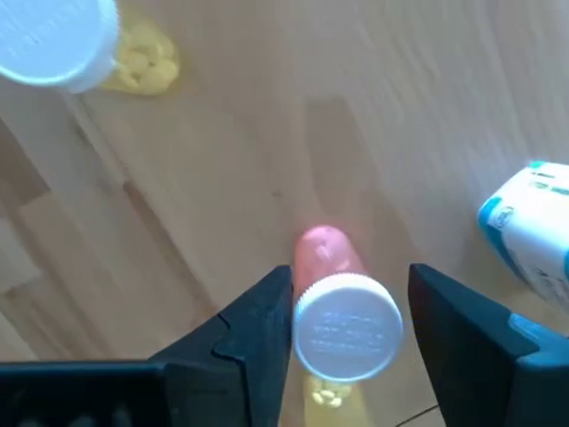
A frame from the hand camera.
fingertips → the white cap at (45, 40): 0.09 m
